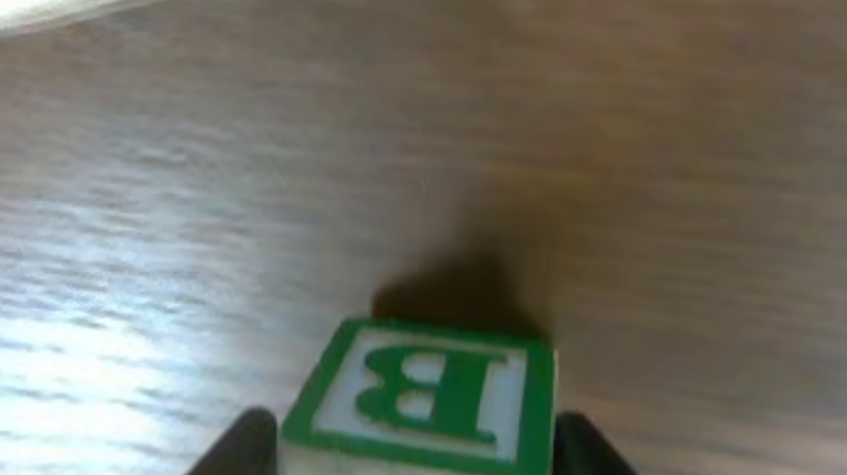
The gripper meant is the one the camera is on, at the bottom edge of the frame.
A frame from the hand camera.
The pale wooden block at pixel (x=422, y=419) sits 1.1 centimetres from the gripper's fingertips.
